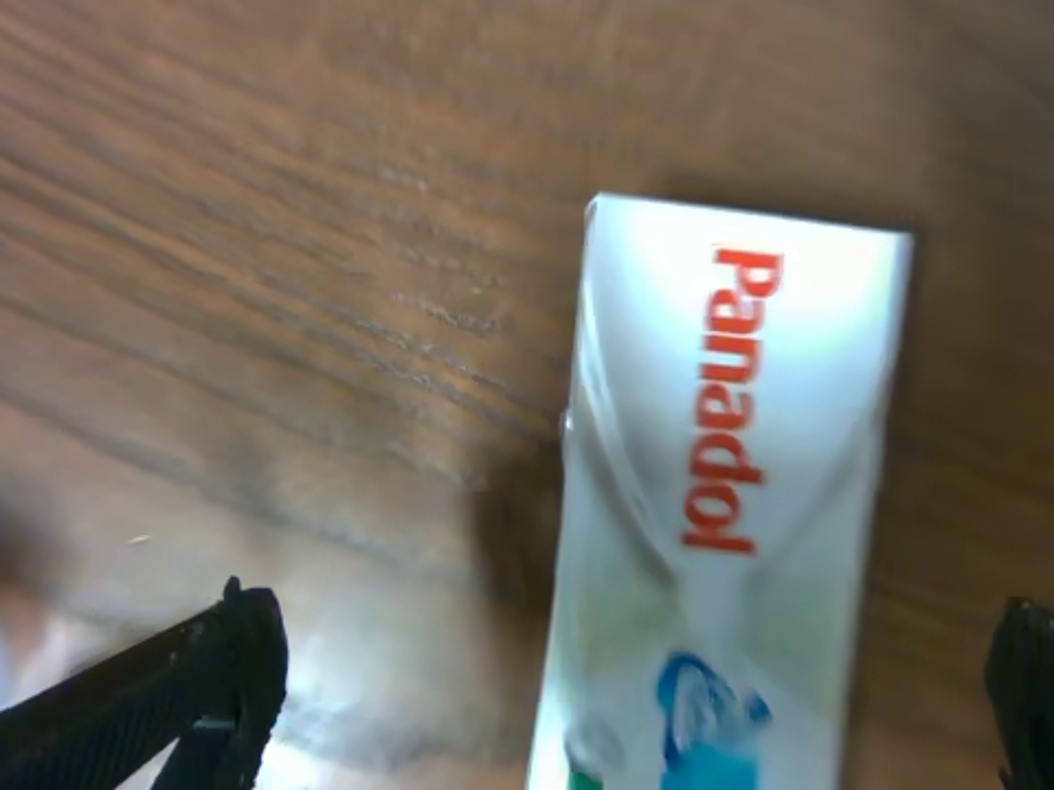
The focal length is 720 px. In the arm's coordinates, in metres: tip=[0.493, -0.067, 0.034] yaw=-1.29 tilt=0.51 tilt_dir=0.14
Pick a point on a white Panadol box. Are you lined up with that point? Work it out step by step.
White Panadol box: at (719, 505)
Where the gripper would land: (625, 623)
Gap right in the image ≈ 0.014 m
Gap up in the image ≈ 0.018 m
Image right, in the arm's axes = (cos(yaw), sin(yaw)) = (cos(-1.29), sin(-1.29)) = (0.277, -0.961)
Image up, in the arm's axes = (-sin(yaw), cos(yaw)) = (0.961, 0.277)
Move = gap right · image right + gap up · image up = 0.014 · (0.277, -0.961) + 0.018 · (0.961, 0.277) = (0.021, -0.008) m
Target = tip + move = (0.493, -0.067) + (0.021, -0.008) = (0.514, -0.075) m
Distance to move = √(0.021² + (-0.008)²) = 0.022 m
Lined up (within 0.02 m)? 0.022 ≥ 0.02, so no
